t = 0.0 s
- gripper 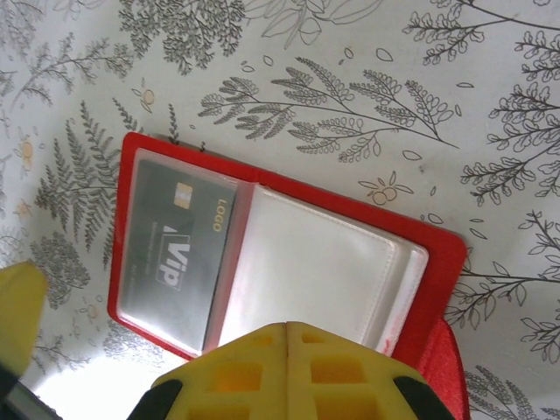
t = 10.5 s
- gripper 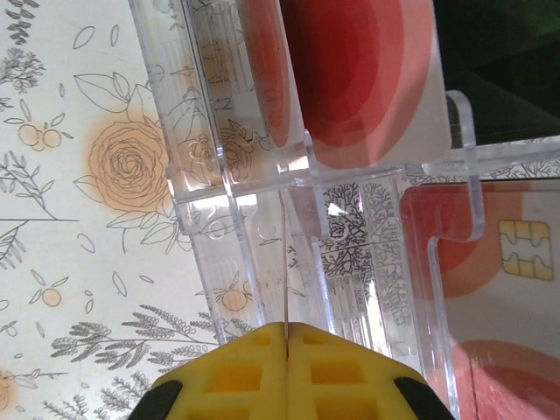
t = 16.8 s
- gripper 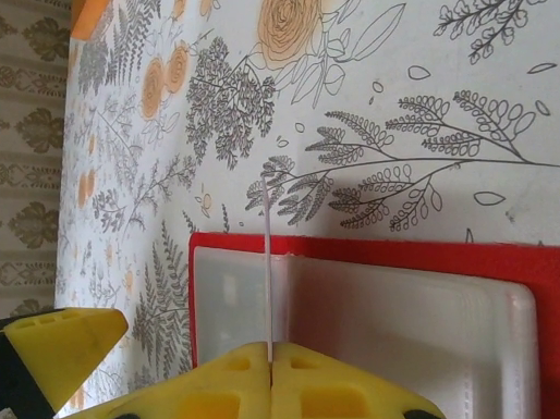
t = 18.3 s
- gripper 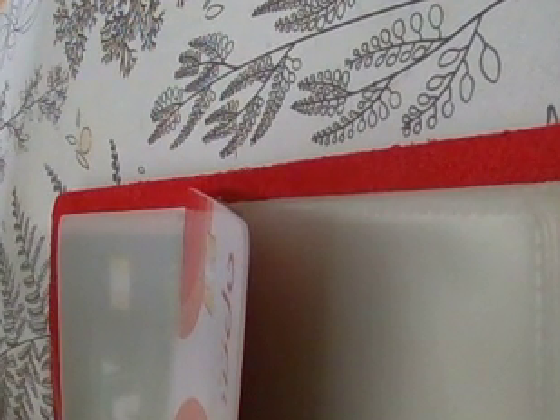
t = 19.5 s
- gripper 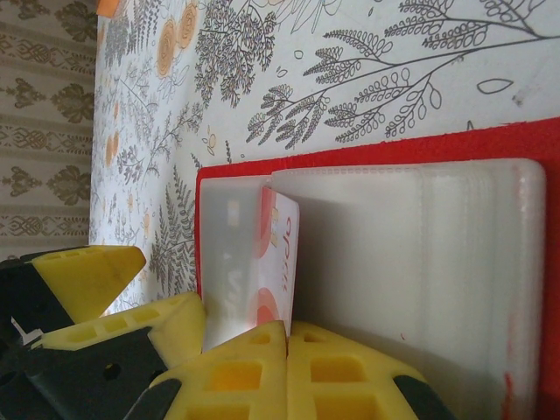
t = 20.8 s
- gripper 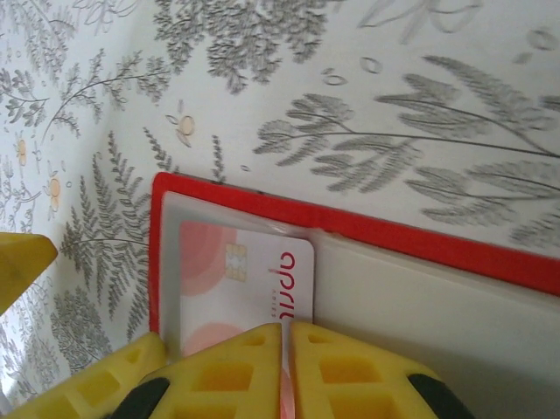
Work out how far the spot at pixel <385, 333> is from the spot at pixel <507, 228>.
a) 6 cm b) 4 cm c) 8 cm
b) 4 cm
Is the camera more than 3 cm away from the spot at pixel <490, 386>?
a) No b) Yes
b) Yes
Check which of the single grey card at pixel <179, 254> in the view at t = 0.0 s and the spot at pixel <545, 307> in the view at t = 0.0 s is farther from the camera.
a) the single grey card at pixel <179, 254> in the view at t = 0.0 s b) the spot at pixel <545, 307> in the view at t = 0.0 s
a) the single grey card at pixel <179, 254> in the view at t = 0.0 s
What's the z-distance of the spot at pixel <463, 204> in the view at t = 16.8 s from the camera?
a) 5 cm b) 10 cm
b) 10 cm
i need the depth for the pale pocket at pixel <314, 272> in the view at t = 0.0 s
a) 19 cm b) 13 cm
b) 13 cm
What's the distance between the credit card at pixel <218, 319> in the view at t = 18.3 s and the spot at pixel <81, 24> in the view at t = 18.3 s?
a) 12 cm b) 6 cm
a) 12 cm
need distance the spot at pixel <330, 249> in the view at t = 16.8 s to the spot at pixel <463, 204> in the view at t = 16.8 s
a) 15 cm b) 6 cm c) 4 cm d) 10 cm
c) 4 cm
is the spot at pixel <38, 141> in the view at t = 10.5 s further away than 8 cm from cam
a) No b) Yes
b) Yes
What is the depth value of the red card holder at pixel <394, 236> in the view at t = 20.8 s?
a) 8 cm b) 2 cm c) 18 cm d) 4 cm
a) 8 cm
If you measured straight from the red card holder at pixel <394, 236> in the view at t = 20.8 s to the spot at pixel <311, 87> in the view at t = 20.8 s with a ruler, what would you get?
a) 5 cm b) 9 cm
a) 5 cm
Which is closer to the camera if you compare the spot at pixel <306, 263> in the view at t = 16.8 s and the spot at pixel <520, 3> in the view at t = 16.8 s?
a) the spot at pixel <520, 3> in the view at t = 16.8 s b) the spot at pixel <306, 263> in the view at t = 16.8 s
a) the spot at pixel <520, 3> in the view at t = 16.8 s
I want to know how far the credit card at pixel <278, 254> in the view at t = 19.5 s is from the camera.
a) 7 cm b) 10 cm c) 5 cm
b) 10 cm
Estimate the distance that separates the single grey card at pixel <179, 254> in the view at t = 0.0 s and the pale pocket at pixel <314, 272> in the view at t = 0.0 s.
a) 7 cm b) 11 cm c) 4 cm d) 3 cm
a) 7 cm
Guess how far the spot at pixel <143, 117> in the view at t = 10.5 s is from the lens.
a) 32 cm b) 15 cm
b) 15 cm
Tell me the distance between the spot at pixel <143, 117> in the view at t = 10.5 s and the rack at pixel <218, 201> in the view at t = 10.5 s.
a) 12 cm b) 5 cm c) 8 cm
b) 5 cm
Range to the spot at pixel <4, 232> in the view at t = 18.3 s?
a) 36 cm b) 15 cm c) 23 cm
c) 23 cm
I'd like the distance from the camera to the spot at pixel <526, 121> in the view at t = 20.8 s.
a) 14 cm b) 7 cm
b) 7 cm
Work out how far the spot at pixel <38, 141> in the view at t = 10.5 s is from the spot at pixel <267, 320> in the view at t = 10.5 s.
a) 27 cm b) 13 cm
b) 13 cm
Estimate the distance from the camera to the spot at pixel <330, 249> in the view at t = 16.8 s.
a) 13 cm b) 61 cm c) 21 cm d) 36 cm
a) 13 cm
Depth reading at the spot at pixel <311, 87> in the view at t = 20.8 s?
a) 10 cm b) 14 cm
a) 10 cm
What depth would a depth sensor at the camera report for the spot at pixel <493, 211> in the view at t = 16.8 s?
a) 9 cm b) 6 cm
a) 9 cm
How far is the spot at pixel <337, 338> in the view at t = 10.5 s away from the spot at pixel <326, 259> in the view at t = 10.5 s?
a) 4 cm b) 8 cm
b) 8 cm
